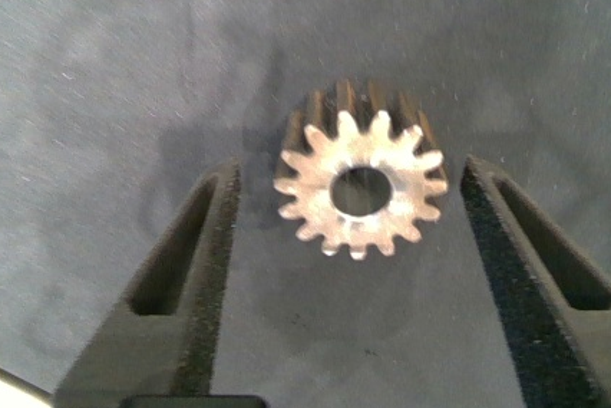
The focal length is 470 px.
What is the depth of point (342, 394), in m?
0.194
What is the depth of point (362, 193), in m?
0.120
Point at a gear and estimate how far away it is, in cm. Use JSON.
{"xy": [366, 157], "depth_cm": 10.5}
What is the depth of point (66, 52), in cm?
12.5
